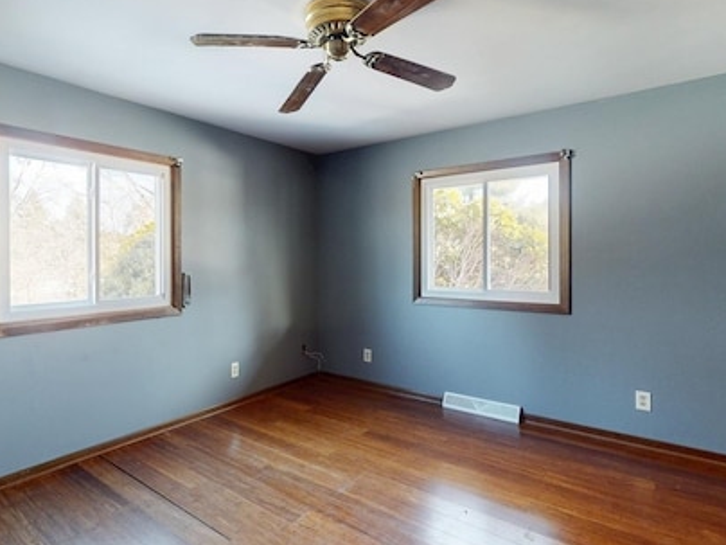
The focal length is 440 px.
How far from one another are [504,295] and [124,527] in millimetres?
2907

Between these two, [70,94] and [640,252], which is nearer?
[70,94]

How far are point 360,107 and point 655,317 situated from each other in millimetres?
2372

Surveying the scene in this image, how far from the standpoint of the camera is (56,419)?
2486 millimetres

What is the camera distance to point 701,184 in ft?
9.53

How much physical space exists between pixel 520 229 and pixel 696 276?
107cm

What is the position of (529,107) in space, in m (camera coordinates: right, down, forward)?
(1.16, -1.19, 3.25)

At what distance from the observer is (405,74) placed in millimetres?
1965

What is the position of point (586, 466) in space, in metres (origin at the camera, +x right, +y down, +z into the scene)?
(1.30, 1.14, 2.83)

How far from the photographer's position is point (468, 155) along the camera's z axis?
3670 mm

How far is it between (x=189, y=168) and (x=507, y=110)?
7.95ft

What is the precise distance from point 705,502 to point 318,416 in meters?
2.30

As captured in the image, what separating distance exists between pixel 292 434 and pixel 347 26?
258 cm

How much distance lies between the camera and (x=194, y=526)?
6.66 ft

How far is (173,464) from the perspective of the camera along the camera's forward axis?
2.59m

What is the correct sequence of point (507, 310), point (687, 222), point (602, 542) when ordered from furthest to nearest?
1. point (507, 310)
2. point (687, 222)
3. point (602, 542)

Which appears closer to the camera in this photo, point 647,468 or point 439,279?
point 647,468

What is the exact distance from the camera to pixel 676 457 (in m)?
2.98

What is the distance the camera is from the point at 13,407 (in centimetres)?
229

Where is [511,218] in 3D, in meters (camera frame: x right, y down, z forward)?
(1.13, -0.43, 3.57)

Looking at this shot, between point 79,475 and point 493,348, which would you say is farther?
point 493,348

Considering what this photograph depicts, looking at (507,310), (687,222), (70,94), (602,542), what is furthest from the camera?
(507,310)

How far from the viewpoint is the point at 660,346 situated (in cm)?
305
